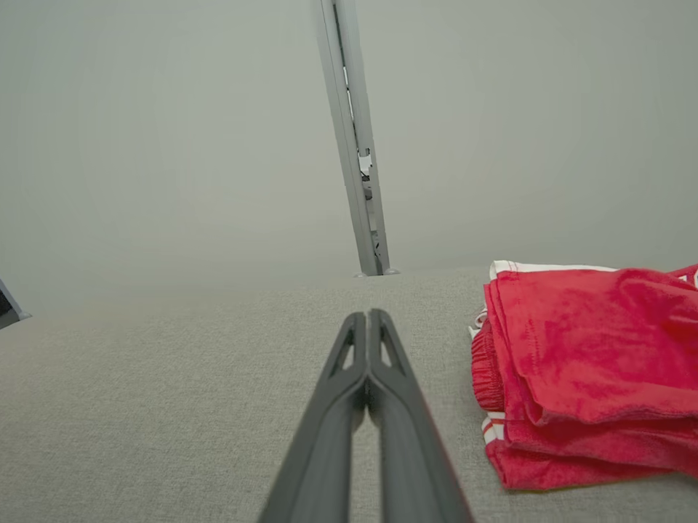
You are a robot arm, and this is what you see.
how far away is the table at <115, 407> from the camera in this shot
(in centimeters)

The camera is 33.4 cm from the table at <115, 407>.

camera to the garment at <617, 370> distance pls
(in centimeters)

The camera is 21.5 cm from the garment at <617, 370>.

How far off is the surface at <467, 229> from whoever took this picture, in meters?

Maybe 0.746 m.

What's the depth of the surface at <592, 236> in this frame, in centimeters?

It's 70.4 cm away.

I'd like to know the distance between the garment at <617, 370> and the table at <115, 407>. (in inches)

Roughly 16.0 in in a straight line.

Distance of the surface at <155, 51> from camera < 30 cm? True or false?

false

